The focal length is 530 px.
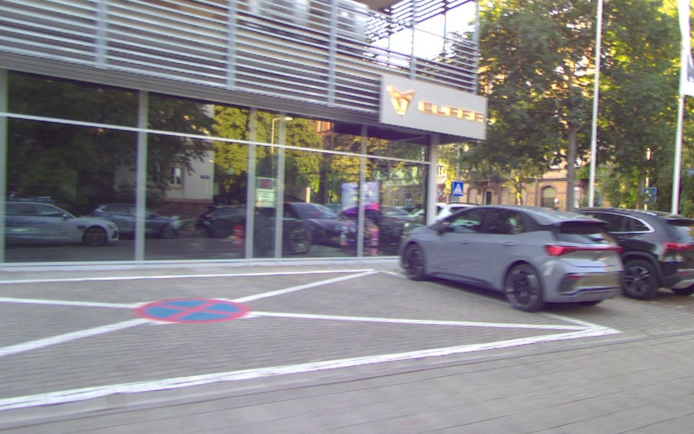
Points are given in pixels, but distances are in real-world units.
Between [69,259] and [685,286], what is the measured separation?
1142 centimetres

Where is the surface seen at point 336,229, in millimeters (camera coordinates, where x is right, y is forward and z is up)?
(-258, 14201, -327)

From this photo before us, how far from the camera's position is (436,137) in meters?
14.4

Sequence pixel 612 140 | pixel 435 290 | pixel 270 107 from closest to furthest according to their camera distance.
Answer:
pixel 435 290
pixel 270 107
pixel 612 140

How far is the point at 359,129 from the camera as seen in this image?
1242cm

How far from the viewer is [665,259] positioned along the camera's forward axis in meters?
8.87

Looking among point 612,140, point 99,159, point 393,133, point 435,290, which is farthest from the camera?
point 99,159

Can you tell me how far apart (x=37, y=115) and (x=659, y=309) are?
34.3 ft

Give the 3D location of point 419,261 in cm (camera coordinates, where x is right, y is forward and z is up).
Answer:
(139, 998, -81)

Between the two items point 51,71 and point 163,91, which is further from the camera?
point 163,91

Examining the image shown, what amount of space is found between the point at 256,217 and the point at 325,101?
9.01 feet

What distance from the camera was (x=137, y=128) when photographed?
9.84 m

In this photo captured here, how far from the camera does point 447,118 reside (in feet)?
41.0

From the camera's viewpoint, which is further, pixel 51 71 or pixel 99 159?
pixel 99 159

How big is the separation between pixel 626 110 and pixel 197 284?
489 inches

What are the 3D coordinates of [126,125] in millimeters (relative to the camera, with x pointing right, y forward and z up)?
(-3911, 9766, 1556)

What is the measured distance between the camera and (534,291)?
7694 millimetres

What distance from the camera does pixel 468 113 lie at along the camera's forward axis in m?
12.9

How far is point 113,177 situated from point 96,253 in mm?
24561

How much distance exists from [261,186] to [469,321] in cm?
594

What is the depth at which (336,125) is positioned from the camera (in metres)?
13.3

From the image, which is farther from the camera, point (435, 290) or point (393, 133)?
point (393, 133)

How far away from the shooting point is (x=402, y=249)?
34.7 ft
